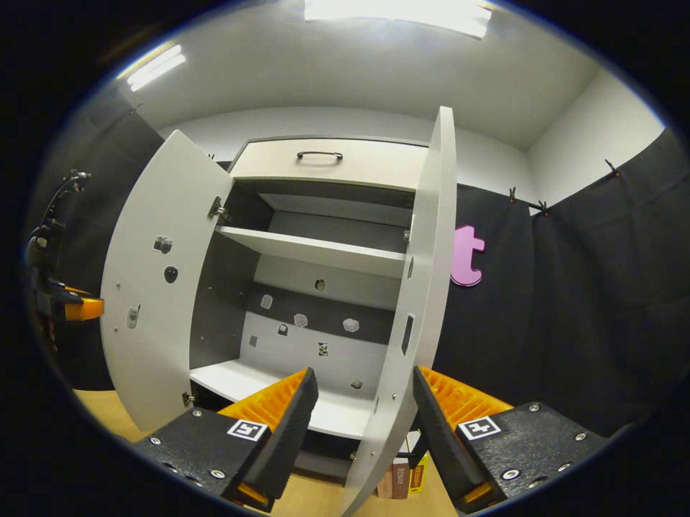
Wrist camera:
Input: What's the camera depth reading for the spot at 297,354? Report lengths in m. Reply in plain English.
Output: The spot at 297,354 is at a depth of 0.643 metres.
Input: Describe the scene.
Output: A white cabinet with a drawer on top stands with both doors open, showing mostly empty shelves and small stickers inside. Dark curtains hang around it, with a pink letter t to the right. Orange and black gripper fingers reach in from the bottom of the view.
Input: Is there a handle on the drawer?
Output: Yes, the drawer has a dark handle.
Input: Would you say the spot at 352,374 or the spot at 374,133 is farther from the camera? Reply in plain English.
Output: Depth comparison of the spot at 352,374 and the spot at 374,133: the farther is the spot at 374,133.
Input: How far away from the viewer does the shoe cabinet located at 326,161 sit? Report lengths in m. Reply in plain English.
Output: The z-distance from the camera to the shoe cabinet located at 326,161 is 0.513 metres.
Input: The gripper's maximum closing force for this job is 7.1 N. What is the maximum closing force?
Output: The maximum closing force is 7.1 N.
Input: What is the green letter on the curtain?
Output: It's a pink letter t, not green.
